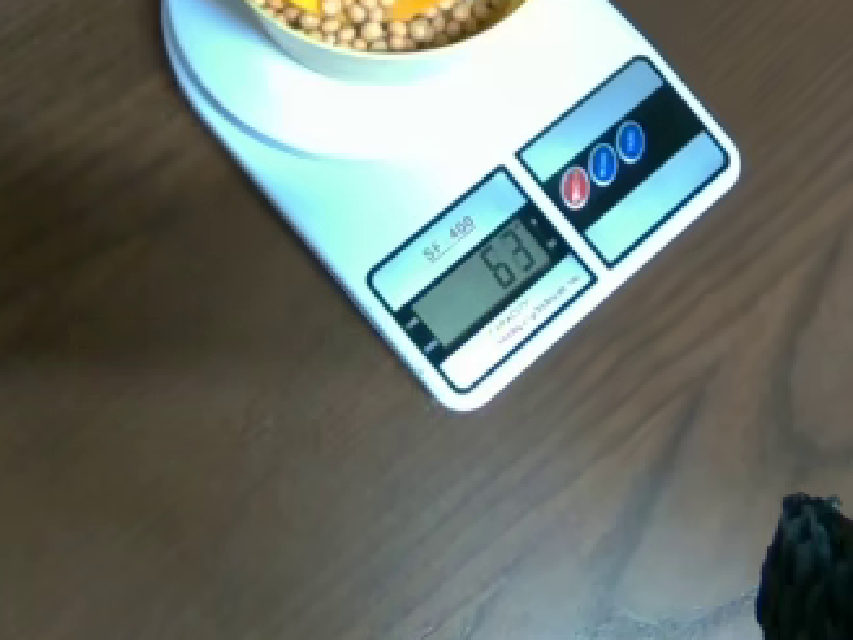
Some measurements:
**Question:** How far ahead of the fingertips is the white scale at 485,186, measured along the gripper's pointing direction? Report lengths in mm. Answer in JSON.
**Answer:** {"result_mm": 220}

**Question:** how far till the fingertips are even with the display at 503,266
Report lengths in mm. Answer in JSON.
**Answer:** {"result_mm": 204}

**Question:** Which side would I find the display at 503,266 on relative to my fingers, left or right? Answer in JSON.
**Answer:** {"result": "right"}

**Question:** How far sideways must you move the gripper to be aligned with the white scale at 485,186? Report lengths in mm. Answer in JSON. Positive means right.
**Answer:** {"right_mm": 41}

